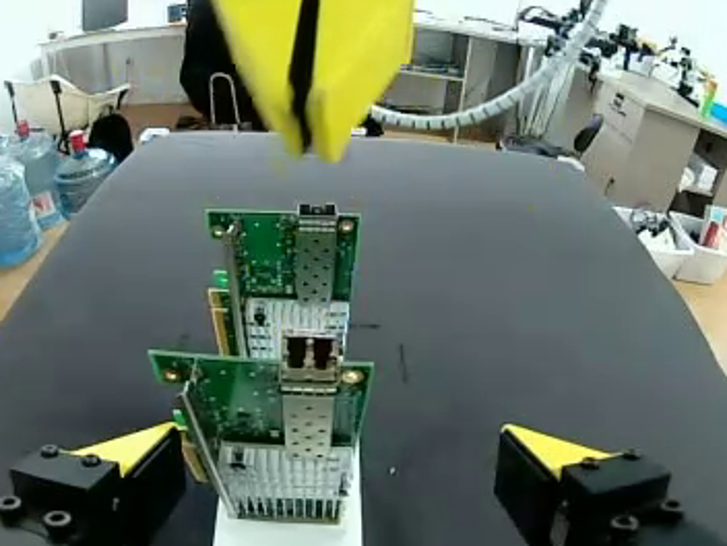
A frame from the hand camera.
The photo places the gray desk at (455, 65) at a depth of 243.7 cm.
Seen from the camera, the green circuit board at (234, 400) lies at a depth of 13.1 cm.
